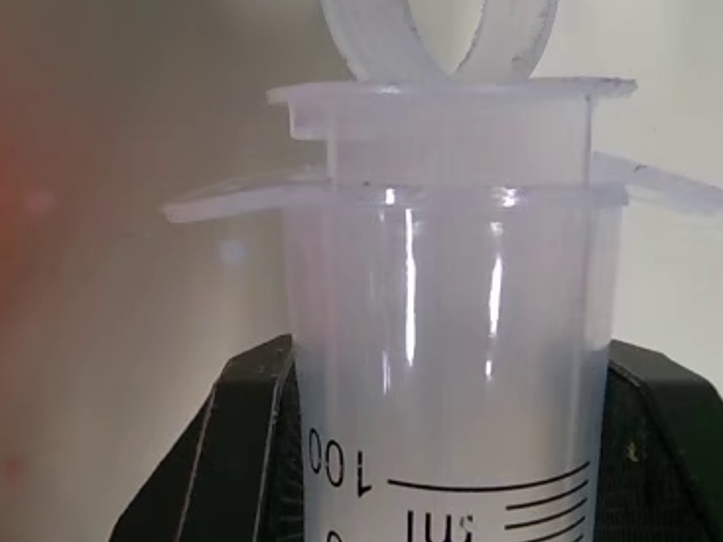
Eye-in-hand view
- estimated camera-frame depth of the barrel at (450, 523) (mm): 77
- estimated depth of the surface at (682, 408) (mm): 76
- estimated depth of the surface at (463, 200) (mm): 75
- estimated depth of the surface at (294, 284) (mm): 83
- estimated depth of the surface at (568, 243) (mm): 78
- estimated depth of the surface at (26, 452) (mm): 131
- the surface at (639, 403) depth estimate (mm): 78
